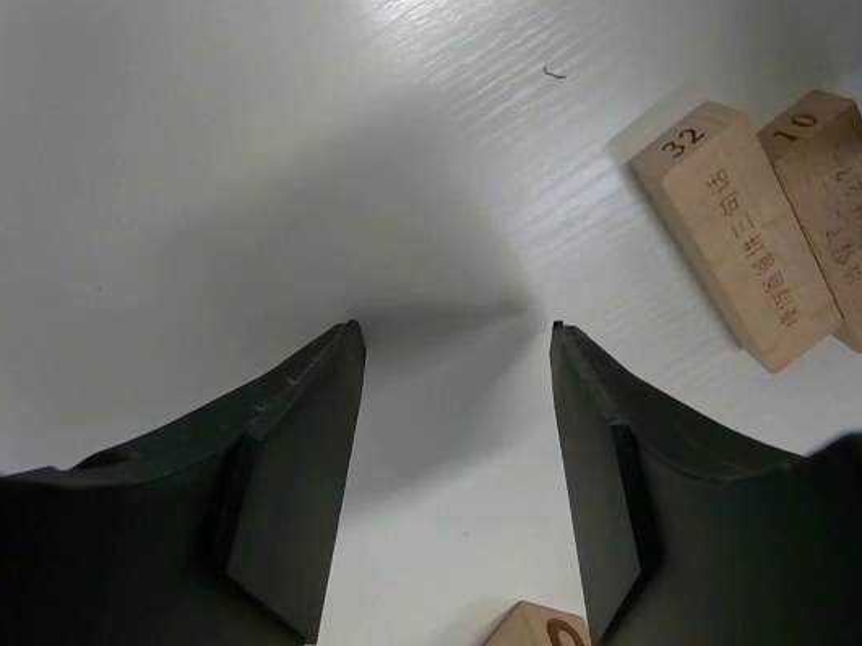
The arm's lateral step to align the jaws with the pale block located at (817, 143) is eight centimetres to the right.
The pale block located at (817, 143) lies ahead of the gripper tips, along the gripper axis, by three centimetres.
